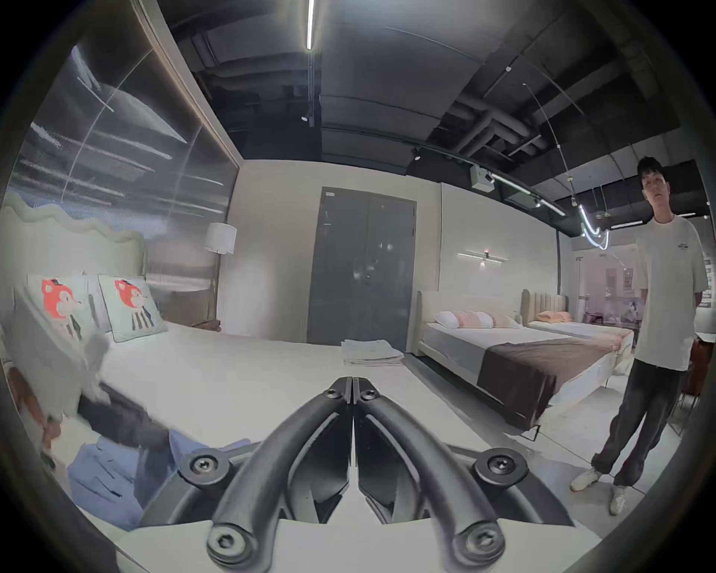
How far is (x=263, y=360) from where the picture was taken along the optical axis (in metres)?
0.872

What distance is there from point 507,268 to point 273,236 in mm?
4007

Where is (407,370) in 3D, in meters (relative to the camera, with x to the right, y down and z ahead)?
(0.239, 0.397, 0.951)

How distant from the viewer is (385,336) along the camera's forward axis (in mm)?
2979

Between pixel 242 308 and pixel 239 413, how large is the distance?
2.555 m

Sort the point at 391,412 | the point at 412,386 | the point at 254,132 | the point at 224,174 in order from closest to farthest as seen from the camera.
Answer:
1. the point at 391,412
2. the point at 412,386
3. the point at 224,174
4. the point at 254,132

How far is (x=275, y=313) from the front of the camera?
2739mm

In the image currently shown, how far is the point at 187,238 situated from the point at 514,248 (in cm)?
514.1

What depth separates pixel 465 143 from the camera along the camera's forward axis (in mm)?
2656

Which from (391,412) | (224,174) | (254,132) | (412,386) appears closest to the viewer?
(391,412)

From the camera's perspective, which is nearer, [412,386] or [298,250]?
[412,386]

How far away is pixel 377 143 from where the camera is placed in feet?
7.714

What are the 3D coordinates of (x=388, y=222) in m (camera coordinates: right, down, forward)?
(0.451, -0.960, 2.993)

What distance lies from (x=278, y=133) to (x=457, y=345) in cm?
397.9

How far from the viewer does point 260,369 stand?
76.7cm

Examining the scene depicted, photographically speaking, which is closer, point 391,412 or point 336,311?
point 391,412

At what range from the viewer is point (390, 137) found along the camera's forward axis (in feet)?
7.169

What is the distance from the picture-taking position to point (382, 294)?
2.972 meters

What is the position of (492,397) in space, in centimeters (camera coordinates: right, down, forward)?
(107.6, 88.2, 133.1)

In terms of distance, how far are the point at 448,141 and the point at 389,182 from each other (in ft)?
4.768

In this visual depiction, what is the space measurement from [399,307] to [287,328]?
160.2 centimetres

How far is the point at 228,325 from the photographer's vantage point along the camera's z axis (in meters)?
2.620
